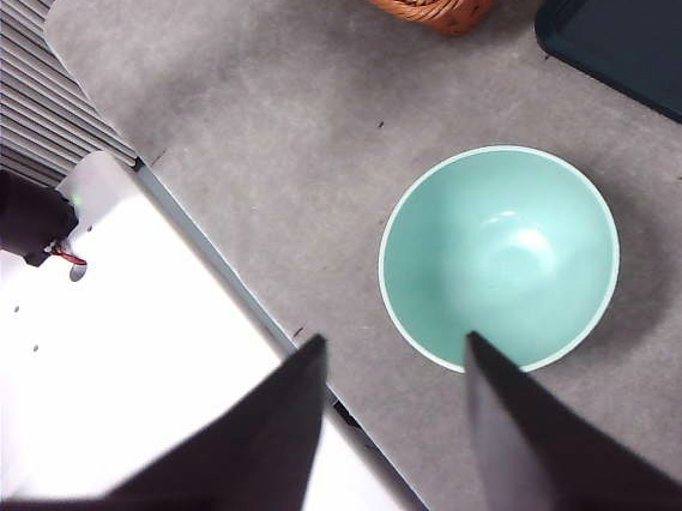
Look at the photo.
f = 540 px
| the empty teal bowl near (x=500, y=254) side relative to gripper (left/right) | Right |
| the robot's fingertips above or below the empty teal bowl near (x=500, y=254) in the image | Below |
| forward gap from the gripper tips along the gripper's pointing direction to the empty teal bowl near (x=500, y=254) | 7 inches |
